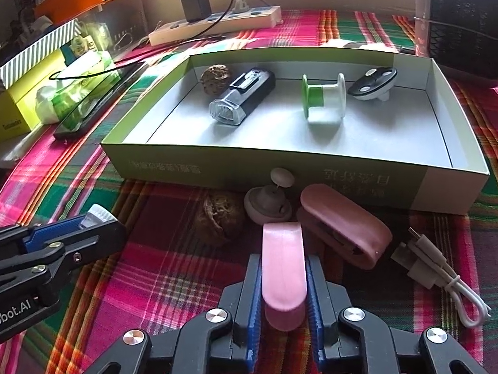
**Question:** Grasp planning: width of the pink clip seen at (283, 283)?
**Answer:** Roughly 0.7in.

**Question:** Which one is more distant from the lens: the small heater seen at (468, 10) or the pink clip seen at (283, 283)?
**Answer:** The small heater.

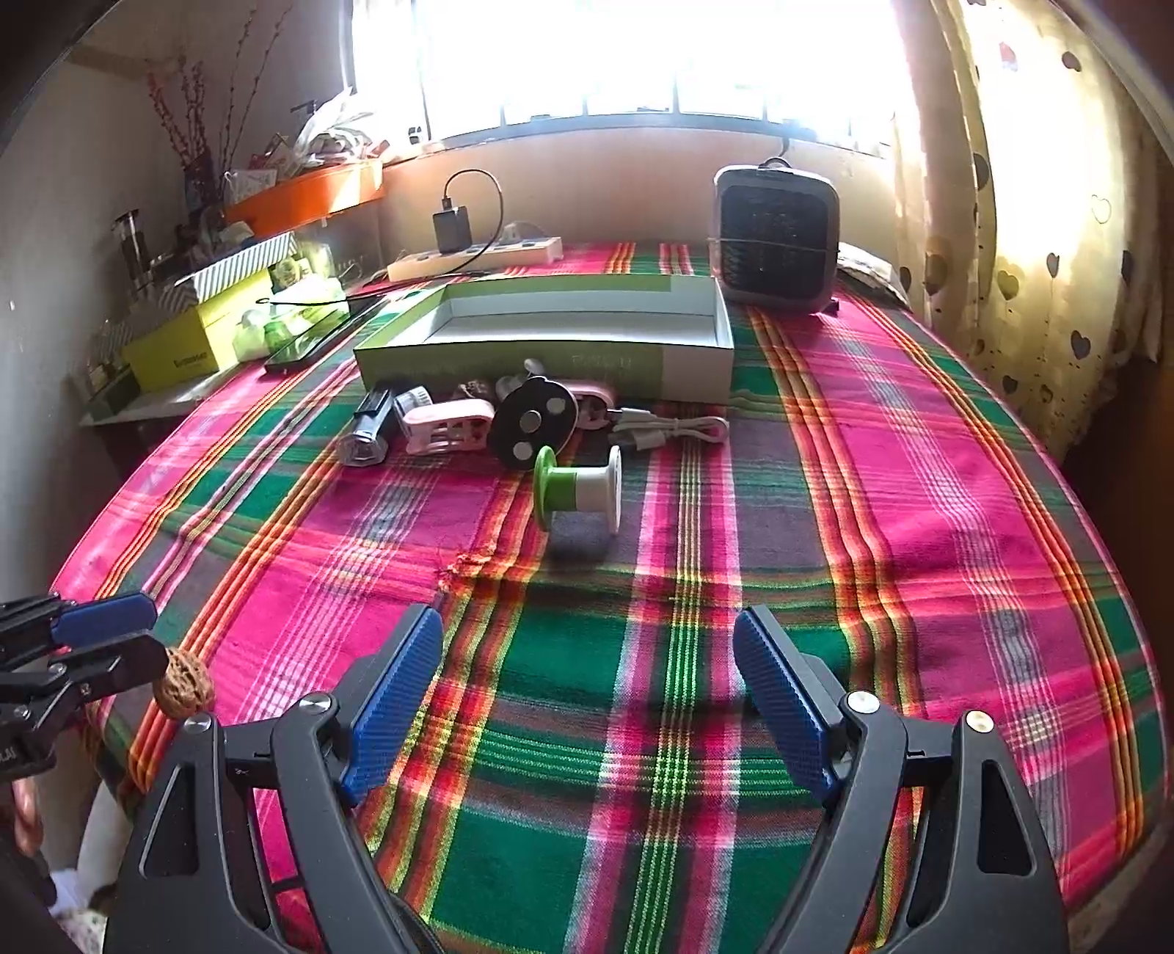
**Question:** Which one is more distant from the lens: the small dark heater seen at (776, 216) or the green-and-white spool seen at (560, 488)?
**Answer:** The small dark heater.

